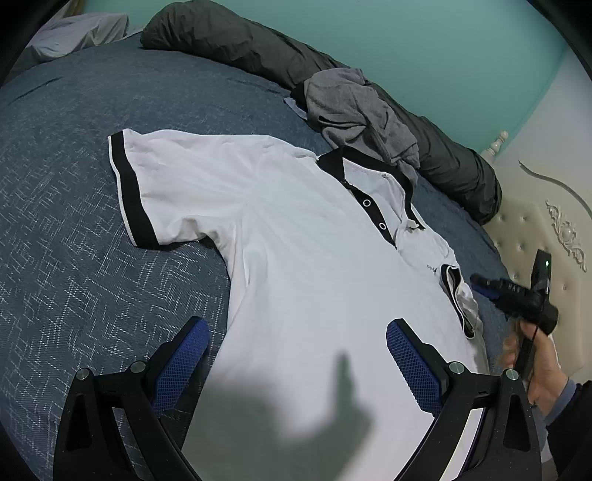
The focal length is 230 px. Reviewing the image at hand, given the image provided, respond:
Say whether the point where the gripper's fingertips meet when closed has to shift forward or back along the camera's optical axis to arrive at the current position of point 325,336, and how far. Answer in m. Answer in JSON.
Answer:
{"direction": "forward", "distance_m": 0.034}

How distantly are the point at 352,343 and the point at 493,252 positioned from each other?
39.45 inches

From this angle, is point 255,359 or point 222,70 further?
point 222,70

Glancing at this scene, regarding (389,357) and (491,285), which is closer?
(389,357)

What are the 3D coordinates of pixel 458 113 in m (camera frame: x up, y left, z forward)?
(0.712, -0.839, 0.800)

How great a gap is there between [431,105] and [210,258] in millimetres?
1220

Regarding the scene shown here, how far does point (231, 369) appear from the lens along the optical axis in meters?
0.119

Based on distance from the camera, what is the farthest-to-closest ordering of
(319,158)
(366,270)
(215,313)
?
(319,158) > (366,270) > (215,313)

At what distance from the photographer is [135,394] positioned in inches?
1.83

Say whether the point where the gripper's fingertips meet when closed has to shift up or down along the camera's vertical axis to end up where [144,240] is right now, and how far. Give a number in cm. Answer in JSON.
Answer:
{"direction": "up", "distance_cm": 4.2}

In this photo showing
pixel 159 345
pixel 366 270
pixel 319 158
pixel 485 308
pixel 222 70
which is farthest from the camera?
pixel 222 70

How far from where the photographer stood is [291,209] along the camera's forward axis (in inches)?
9.17

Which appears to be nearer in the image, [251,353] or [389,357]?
[251,353]

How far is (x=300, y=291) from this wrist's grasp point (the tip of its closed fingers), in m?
0.048

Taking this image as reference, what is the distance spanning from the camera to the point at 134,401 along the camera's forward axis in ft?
0.142

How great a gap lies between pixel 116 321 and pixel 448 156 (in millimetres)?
1117

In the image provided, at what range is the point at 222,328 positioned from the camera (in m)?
0.137

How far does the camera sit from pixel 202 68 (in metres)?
0.446

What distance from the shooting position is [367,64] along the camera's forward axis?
0.734m

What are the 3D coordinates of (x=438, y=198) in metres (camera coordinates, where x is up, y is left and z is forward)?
(0.205, -0.551, 0.753)

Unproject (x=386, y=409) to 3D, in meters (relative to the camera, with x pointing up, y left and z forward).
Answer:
(-0.132, -0.075, 0.146)

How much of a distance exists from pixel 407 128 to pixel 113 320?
2.391 ft

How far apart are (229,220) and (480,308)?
21.86 inches

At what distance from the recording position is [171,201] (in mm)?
154

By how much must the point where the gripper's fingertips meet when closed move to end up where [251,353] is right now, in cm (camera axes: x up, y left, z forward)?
(-3.0, 2.8, 0.0)

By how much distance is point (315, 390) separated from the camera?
0.134 meters

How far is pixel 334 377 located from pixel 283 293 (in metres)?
0.074
